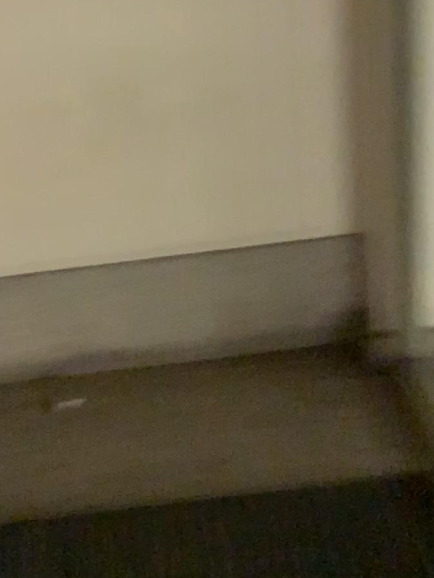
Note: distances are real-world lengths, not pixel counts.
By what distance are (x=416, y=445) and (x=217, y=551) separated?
486 millimetres

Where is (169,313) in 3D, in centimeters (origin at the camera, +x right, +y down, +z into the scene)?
(-11, 6, 246)

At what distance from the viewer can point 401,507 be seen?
2.06 m

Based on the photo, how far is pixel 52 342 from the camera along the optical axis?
247 cm

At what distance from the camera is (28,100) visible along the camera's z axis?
217cm

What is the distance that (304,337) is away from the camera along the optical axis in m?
2.53

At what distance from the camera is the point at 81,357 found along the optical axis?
250 cm

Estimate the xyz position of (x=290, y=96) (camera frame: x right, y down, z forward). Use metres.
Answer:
(0.16, -0.42, 2.23)

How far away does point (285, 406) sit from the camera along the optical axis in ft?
7.71

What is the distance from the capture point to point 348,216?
2.39m

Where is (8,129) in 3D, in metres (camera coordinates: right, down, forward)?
(-0.46, -0.35, 2.20)

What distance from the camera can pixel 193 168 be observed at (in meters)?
2.29

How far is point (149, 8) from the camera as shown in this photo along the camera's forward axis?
209cm
